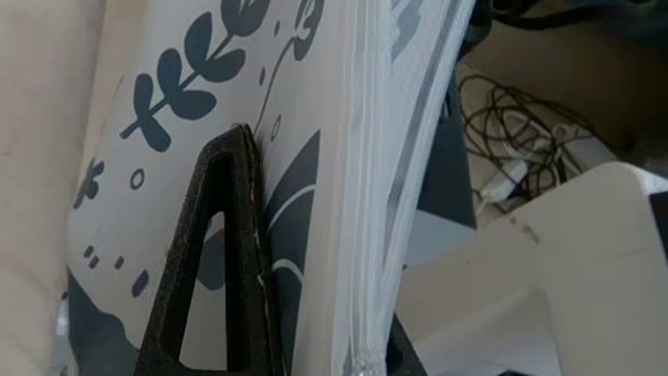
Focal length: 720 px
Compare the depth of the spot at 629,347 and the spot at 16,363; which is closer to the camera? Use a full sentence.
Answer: Of the spot at 629,347 and the spot at 16,363, the one in front from the camera's view is the spot at 16,363.
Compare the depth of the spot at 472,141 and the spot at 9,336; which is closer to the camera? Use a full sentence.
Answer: Of the spot at 472,141 and the spot at 9,336, the one in front from the camera's view is the spot at 9,336.
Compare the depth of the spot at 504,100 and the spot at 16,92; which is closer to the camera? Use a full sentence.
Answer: Of the spot at 504,100 and the spot at 16,92, the one in front from the camera's view is the spot at 16,92.
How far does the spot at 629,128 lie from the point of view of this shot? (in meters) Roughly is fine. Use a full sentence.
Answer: The spot at 629,128 lies at roughly 2.21 m from the camera.
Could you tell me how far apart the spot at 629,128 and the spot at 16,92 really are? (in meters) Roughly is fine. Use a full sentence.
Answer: The segment joining the spot at 629,128 and the spot at 16,92 has a length of 2.18 m.
